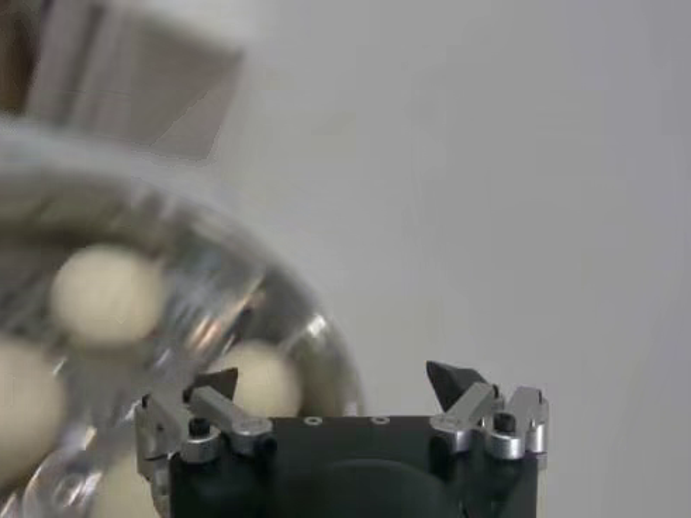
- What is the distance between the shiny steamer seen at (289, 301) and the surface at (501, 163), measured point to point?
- roughly 26.7 centimetres
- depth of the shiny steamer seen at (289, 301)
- The depth is 37.9 centimetres.
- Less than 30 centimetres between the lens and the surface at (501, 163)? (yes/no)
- No
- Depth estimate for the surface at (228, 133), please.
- It's roughly 83.8 centimetres from the lens.
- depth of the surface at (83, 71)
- Roughly 107.6 centimetres.
